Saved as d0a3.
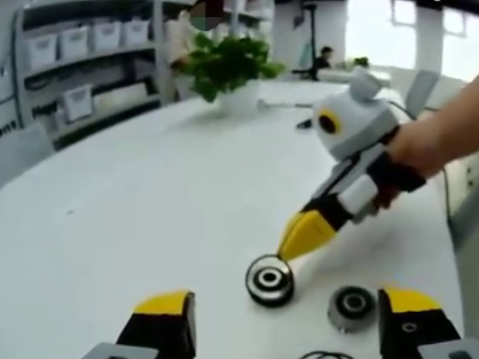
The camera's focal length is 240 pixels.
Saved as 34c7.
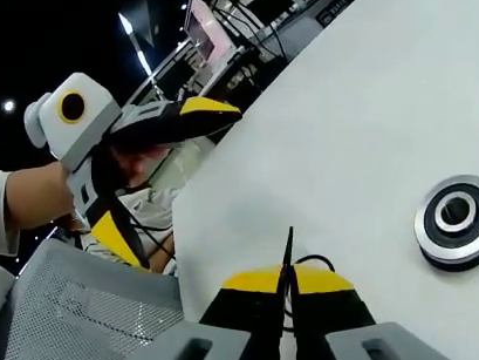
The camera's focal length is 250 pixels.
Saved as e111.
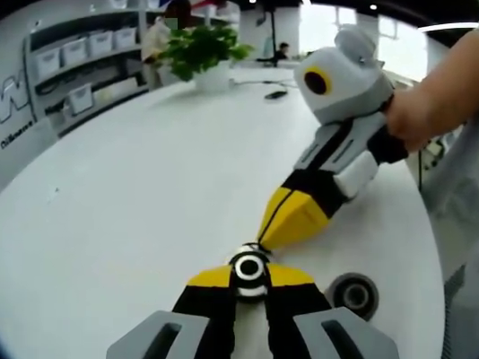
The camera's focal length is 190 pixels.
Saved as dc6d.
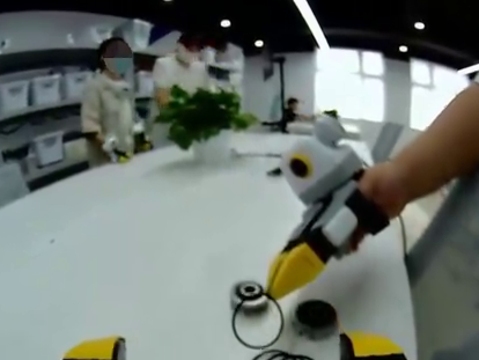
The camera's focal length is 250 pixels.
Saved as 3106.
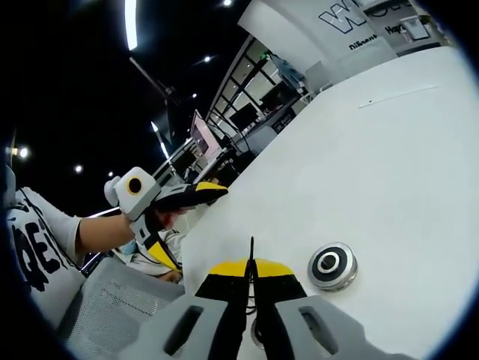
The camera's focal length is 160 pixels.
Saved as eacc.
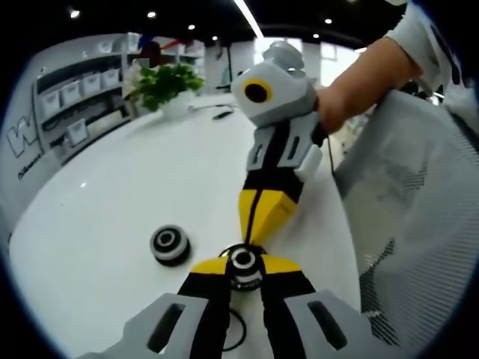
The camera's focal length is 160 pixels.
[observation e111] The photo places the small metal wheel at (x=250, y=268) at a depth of 122 mm.
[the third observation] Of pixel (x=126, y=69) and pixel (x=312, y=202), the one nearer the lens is pixel (x=312, y=202).
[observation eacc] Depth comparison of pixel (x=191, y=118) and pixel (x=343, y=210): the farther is pixel (x=191, y=118).
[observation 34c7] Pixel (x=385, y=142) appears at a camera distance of 159 mm.
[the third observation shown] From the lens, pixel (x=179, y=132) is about 379 mm away.
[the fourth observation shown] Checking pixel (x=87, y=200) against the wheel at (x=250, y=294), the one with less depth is the wheel at (x=250, y=294).
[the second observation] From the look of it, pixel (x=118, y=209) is 159 mm from the camera.
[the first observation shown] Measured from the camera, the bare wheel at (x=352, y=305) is 165 mm away.
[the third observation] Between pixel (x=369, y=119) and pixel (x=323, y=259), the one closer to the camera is pixel (x=369, y=119).
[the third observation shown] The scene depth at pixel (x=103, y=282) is 125 mm.
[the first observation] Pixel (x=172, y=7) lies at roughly 2254 mm from the camera.
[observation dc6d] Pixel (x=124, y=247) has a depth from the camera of 357 mm.
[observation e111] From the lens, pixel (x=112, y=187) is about 243 mm away.
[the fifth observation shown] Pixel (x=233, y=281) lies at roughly 72 mm from the camera.
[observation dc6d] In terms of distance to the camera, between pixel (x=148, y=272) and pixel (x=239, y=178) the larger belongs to pixel (x=239, y=178).
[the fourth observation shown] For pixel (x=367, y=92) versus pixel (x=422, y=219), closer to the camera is pixel (x=422, y=219).
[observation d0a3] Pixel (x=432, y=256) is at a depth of 206 mm.
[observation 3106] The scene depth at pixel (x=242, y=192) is 465 mm.
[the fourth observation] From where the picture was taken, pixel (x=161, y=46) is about 3156 mm away.
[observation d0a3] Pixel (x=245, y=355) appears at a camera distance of 159 mm.
